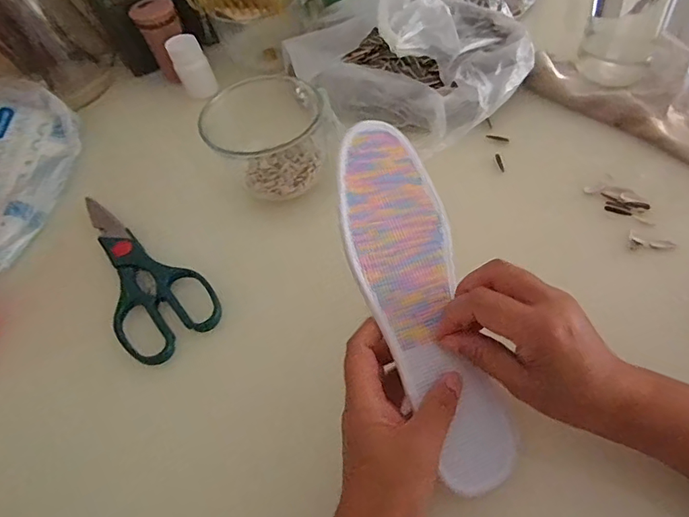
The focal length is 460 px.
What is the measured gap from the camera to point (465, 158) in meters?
0.451

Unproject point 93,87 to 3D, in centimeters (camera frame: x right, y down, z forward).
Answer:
(-31.3, -21.9, 64.7)

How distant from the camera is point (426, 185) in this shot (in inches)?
12.69

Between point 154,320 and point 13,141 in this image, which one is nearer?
point 154,320

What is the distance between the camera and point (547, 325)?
0.242 m

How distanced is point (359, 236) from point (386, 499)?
0.152m

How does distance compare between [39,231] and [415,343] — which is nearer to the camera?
[415,343]

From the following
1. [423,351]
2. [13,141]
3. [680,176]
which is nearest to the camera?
[423,351]

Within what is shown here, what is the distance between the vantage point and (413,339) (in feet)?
0.945

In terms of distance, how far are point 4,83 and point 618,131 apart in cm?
66.2

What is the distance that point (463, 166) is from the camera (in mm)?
452

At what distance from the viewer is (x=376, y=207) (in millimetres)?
307

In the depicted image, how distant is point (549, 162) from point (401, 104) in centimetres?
16.8

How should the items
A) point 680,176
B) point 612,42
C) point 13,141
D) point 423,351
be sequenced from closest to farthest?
point 423,351 → point 680,176 → point 612,42 → point 13,141

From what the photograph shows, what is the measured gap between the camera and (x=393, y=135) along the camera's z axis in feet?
1.064

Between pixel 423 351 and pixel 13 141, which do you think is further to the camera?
pixel 13 141

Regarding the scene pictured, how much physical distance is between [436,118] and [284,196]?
6.88 inches

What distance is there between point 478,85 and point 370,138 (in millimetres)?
196

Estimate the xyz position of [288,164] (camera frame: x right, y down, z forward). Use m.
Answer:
(-0.050, -0.092, 0.463)

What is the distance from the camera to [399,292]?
296mm

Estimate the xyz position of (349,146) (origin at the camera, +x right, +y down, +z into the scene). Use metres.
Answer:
(0.006, -0.076, 0.314)

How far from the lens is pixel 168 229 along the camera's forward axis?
47.0cm

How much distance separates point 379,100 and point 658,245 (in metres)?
0.311
